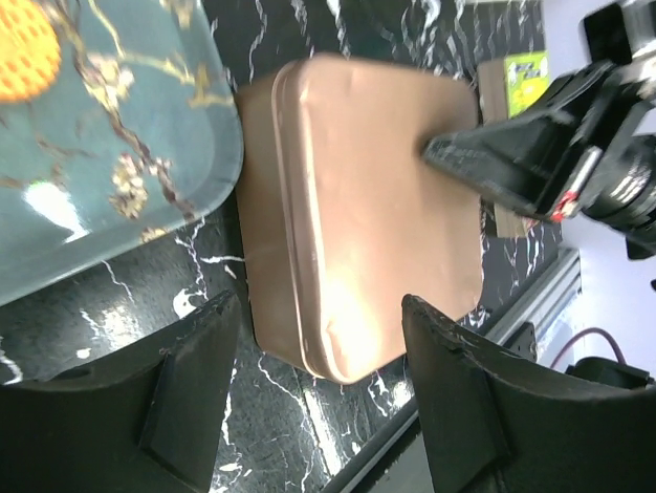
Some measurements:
Where along the depth axis is point (291,192), counting from the camera?
a: 39cm b: 22cm
b
Identify the one closer to the camera: point (505,276) or point (169,72).
a: point (505,276) b: point (169,72)
b
What distance separates point (286,115) from the camera?
a: 21cm b: 57cm c: 41cm d: 29cm
a
How far does point (380,193) sit from point (291,192)?
a: 12cm b: 50cm c: 6cm d: 25cm
c
